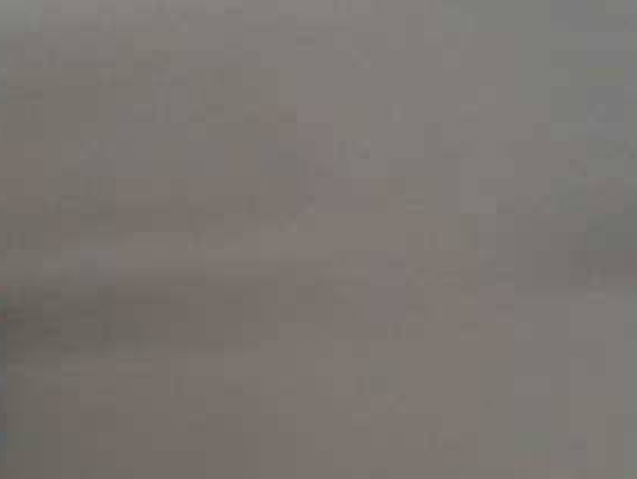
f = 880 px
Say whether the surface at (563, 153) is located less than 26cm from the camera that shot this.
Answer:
No
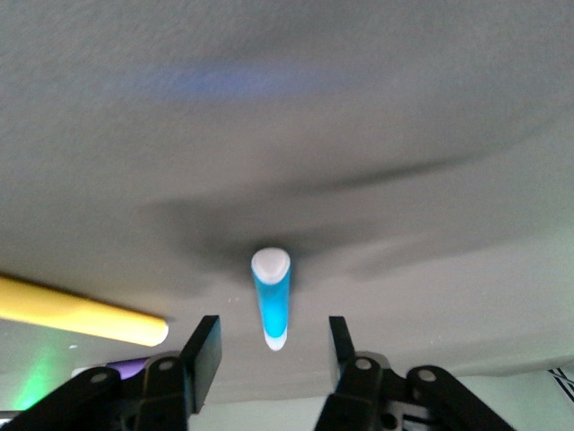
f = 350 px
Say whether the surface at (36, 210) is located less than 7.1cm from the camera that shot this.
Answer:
No
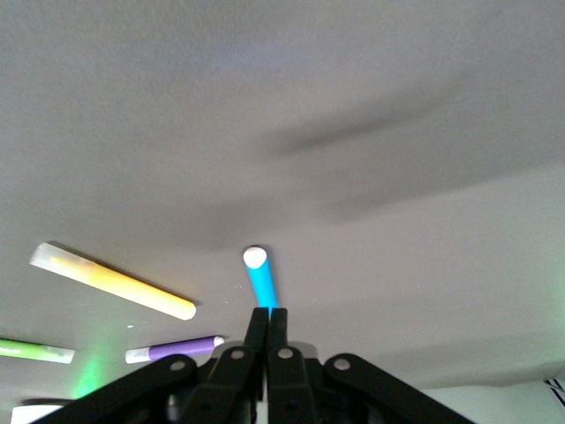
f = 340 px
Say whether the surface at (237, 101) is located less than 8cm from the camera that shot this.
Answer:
No
